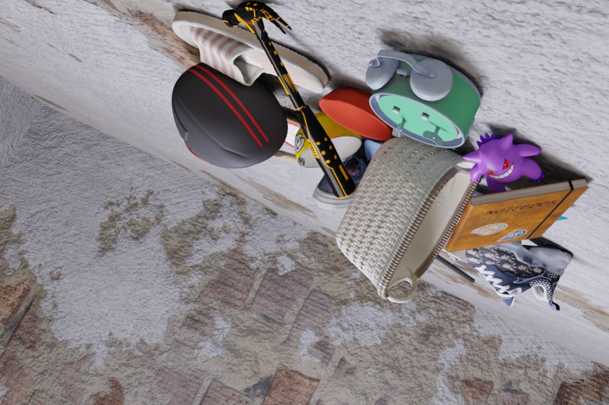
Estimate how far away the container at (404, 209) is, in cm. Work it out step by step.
Edges: (455, 152), (379, 295)
True size ≈ 24.9 cm
Size in pixels = √((455 − 379)² + (295 − 152)²) = 162 px
Focal length ≈ 600 px
Distance = focal length × true size ÷ size in pixels = 600 × 24.9 ÷ 162 = 92.2 cm
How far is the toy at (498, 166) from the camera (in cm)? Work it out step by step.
Edges: (465, 154), (538, 154)
True size ≈ 9.7 cm
Size in pixels = 538 − 465 = 73 px
Distance = focal length × true size ÷ size in pixels = 600 × 9.7 ÷ 73 = 79.7 cm
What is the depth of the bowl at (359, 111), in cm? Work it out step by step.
Edges: (319, 100), (392, 136)
True size ≈ 12.3 cm
Size in pixels = √((392 − 319)² + (136 − 100)²) = 81 px
Distance = focal length × true size ÷ size in pixels = 600 × 12.3 ÷ 81 = 91.1 cm
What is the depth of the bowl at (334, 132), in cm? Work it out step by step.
Edges: (294, 139), (362, 139)
True size ≈ 11.6 cm
Size in pixels = 362 − 294 = 68 px
Distance = focal length × true size ÷ size in pixels = 600 × 11.6 ÷ 68 = 102.4 cm
